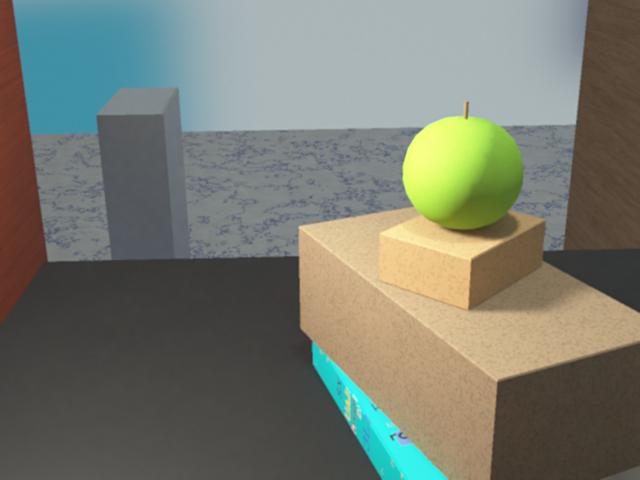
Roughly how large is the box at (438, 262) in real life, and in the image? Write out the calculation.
Actual size ≈ 10.2 cm
Edges: (379, 265), (541, 258)
Apparent size = √((541 - 379)² + (265 - 258)²) = 162 px
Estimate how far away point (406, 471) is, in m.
0.476
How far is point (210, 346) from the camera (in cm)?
66.6
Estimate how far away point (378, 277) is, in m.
0.521
